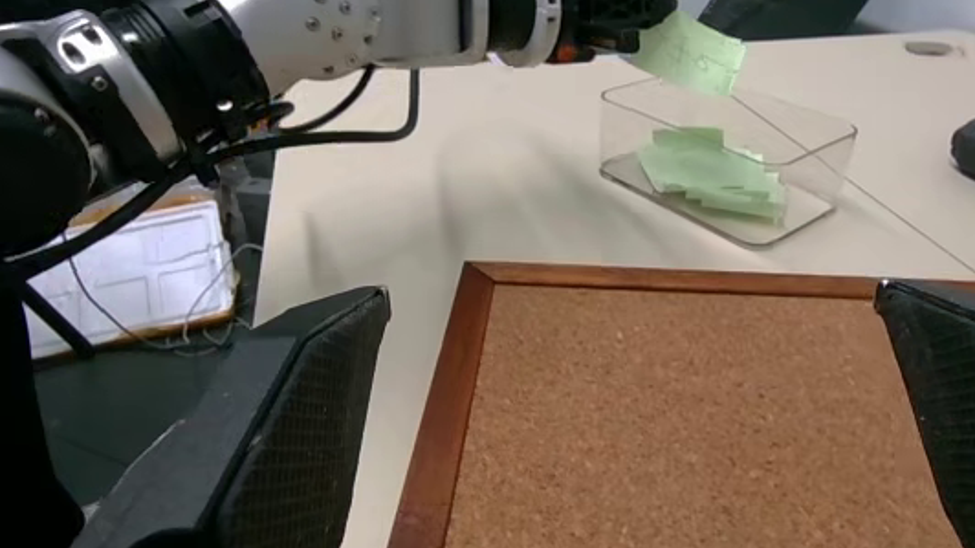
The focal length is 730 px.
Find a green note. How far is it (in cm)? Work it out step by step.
Pixel: (697, 52)
Opposite edges: (674, 83), (701, 22)
Apparent size = √((701 - 674)² + (83 - 22)²) = 67 px
Physical size ≈ 3.9 cm
Distance from the camera = focal length × physical size / apparent size = 730 × 3.9 / 67 = 42.5 cm
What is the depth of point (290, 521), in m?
0.07
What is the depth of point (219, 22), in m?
0.28
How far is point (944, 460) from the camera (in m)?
0.09
